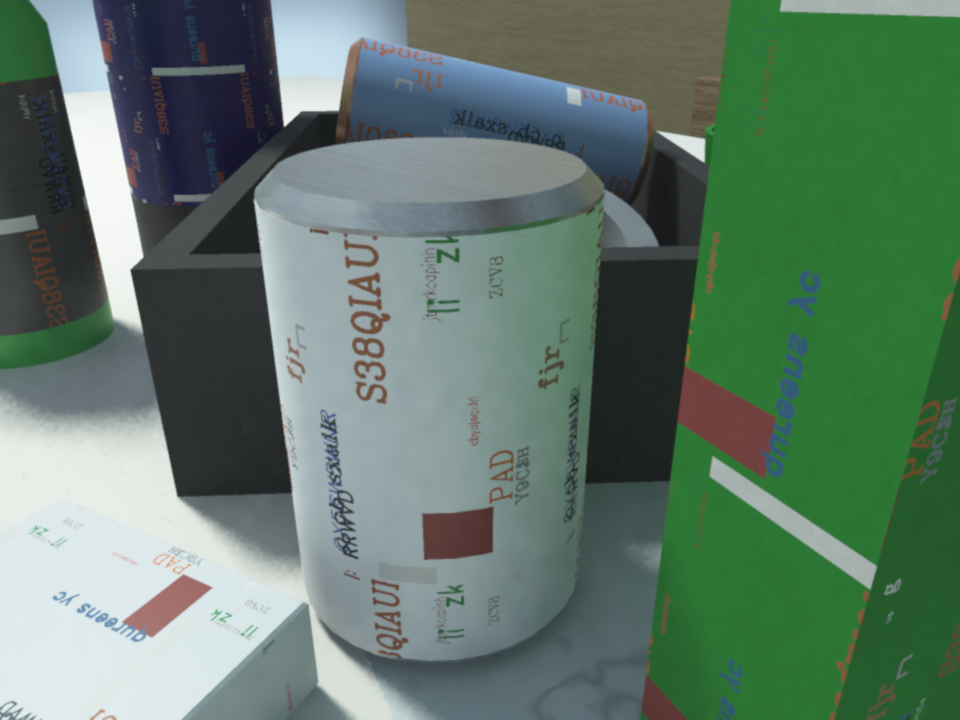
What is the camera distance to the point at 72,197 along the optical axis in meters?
0.324

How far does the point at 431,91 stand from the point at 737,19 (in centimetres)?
23.6

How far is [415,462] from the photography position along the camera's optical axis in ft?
0.506

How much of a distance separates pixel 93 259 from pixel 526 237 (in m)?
0.271

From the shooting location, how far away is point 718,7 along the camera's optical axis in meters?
3.708

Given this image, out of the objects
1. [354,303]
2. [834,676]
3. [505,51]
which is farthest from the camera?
[505,51]

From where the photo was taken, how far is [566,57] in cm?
446.9

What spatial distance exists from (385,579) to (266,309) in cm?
8.8

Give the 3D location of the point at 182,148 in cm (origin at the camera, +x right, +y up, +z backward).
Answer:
(-15.2, 10.8, -39.6)

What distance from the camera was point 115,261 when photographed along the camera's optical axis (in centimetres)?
45.4

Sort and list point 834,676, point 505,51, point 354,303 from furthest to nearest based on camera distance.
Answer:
point 505,51
point 354,303
point 834,676

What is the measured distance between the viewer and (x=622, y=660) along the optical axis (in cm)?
18.4

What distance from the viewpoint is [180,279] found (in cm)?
21.3

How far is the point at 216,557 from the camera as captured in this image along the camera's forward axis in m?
0.218

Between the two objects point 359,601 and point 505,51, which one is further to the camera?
point 505,51

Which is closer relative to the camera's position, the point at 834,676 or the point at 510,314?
the point at 834,676

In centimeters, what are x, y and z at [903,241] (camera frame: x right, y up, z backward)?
(4.5, 1.3, -8.3)

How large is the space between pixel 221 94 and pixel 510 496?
313 mm

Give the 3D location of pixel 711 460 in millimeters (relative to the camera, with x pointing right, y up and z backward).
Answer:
(35, -15, -118)

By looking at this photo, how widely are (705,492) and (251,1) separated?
1.207 ft

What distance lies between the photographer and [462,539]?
0.536ft

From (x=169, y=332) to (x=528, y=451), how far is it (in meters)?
0.117

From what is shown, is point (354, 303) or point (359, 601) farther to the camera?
point (359, 601)
